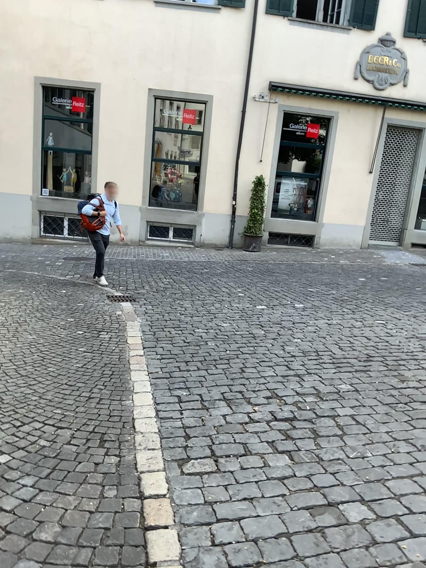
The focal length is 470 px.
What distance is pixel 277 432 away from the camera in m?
2.93

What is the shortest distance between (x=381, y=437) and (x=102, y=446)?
167 centimetres

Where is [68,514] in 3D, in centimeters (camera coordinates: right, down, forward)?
(-63, 101, 205)

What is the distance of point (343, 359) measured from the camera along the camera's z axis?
4.35 metres

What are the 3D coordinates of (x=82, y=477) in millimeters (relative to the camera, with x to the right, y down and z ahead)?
(-654, 965, 2342)

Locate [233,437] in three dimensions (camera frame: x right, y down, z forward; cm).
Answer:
(11, 93, 285)

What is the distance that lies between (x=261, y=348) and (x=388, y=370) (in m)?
1.17

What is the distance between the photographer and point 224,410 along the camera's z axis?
3.22 metres

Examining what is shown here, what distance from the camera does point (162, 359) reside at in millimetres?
4223

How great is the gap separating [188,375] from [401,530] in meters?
2.11

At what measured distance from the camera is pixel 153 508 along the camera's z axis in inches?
83.8

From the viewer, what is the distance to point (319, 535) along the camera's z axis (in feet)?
6.53

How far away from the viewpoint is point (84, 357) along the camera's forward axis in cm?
417

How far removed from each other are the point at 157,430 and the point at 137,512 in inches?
31.7

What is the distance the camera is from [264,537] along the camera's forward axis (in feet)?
6.45

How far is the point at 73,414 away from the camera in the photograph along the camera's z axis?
3.03 meters

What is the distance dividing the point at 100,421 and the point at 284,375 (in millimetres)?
1623
